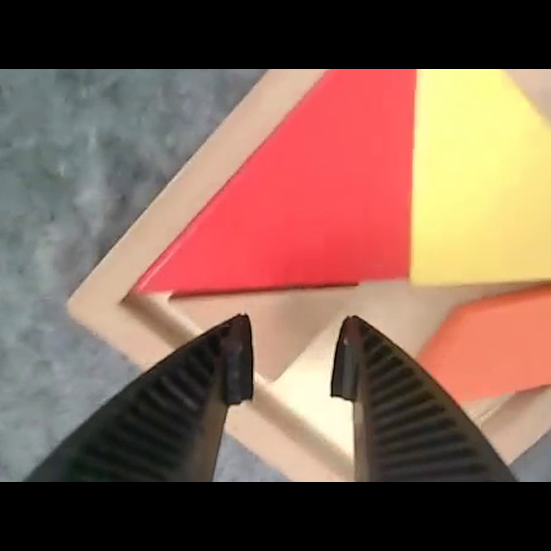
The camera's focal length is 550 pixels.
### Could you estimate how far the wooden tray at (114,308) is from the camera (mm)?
140 mm from the camera.

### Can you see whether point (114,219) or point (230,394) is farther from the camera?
Point (114,219) lies farther out.

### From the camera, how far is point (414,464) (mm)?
Maybe 84 mm.

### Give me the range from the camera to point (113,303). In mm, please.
The depth is 139 mm.

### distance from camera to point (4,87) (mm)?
About 130 mm.

